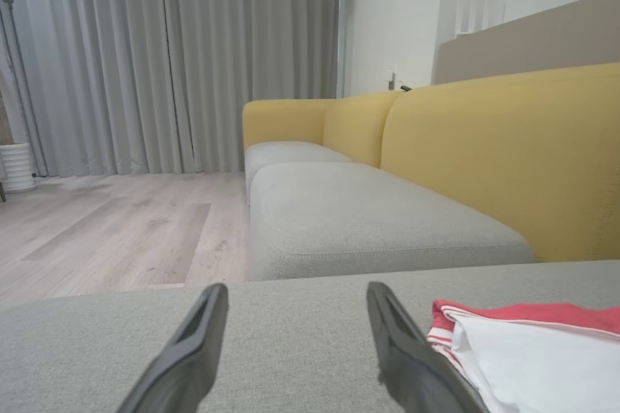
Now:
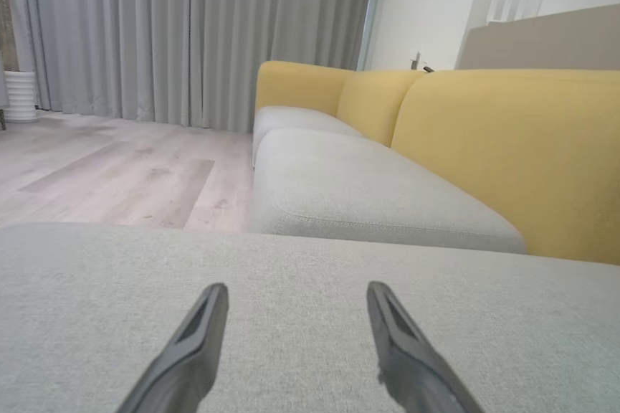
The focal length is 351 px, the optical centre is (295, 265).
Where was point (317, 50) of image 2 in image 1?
[295, 84]
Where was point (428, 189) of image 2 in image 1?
[424, 207]
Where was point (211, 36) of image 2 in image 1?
[193, 85]
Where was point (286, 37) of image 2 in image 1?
[264, 76]
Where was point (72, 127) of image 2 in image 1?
[69, 189]
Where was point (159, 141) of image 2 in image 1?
[155, 192]
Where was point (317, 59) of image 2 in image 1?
[297, 93]
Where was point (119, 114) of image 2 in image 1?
[114, 171]
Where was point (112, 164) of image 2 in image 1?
[111, 221]
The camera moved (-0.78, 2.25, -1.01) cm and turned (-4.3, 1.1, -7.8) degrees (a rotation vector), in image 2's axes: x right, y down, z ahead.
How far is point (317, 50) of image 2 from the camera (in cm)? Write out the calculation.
Same point in image 1: (295, 84)
Lens distortion: small
Corrected for the turn = (295, 84) rotated by (4.3, -1.1, 7.8) degrees = (316, 51)
Shift in x = 316 - 317 = -1 px, too small to triangulate
Depth: about 322.6 cm
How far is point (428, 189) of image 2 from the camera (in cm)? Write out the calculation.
Same point in image 1: (424, 207)
Lens distortion: small
Corrected for the turn = (424, 207) rotated by (4.3, -1.1, 7.8) degrees = (427, 198)
Shift in y = 198 - 189 = 9 px, too small to triangulate
Depth: about 81.8 cm
